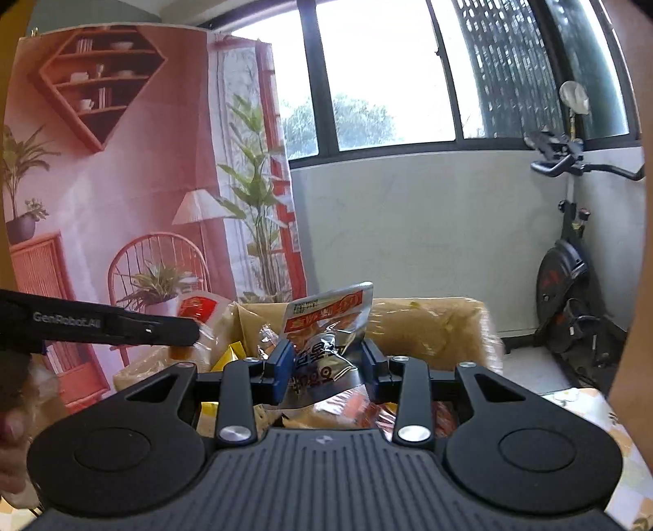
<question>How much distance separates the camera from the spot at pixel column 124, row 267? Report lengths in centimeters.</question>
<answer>88.4</answer>
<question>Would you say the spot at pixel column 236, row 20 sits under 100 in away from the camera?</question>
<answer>yes</answer>
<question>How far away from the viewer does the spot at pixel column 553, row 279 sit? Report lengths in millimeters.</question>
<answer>1071</answer>
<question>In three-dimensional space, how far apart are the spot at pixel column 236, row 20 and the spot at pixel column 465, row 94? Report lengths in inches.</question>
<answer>63.5</answer>
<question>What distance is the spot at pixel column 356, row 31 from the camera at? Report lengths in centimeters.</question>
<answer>139.6</answer>
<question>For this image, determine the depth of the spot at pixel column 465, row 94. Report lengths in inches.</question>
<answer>53.6</answer>
